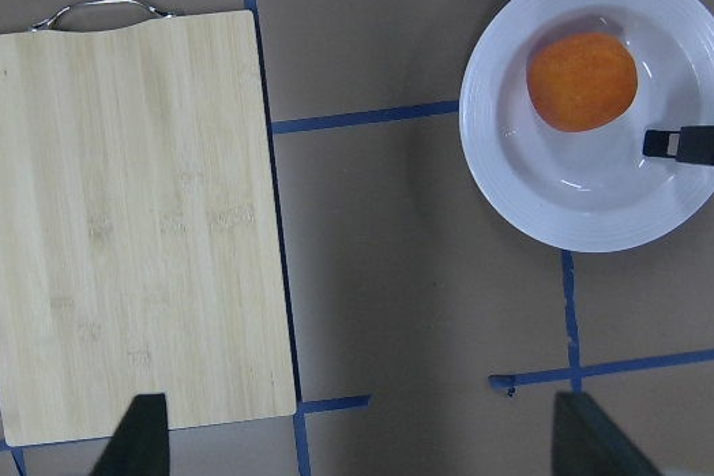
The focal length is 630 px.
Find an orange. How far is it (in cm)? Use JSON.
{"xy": [582, 81], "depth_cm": 45.7}
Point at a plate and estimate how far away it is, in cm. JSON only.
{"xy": [582, 192], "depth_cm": 51.6}
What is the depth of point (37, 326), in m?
0.516
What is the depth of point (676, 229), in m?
0.535
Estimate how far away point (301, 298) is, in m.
0.529
